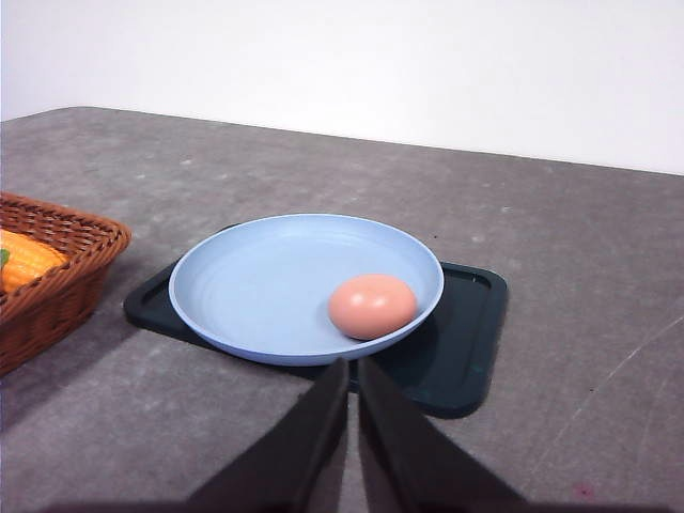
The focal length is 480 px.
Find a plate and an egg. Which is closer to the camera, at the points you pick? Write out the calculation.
Plate: at (252, 288), depth ≈ 37.7 cm
Egg: at (371, 305), depth ≈ 30.8 cm
Depths: 30.8 < 37.7
Closer to the camera: egg
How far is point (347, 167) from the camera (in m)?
0.647
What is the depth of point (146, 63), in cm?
84.6
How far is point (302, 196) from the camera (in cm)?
56.1
